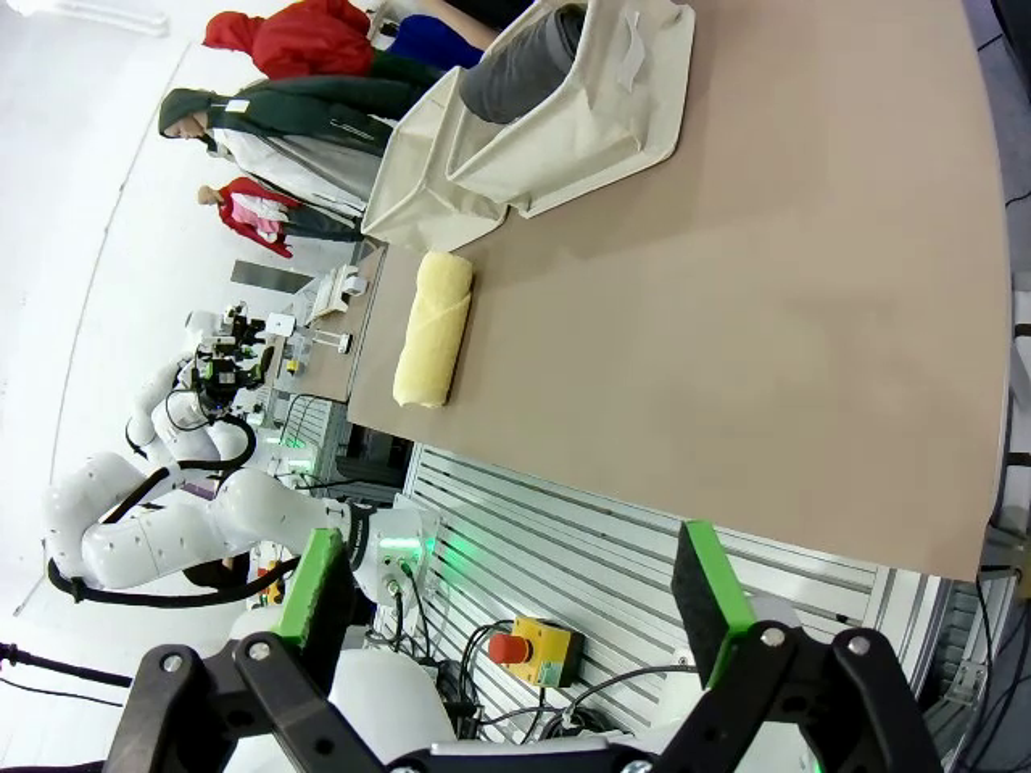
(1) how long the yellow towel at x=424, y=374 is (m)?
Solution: 0.21 meters.
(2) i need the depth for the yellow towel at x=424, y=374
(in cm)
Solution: 78 centimeters.
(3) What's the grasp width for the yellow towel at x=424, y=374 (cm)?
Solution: 8 centimeters.
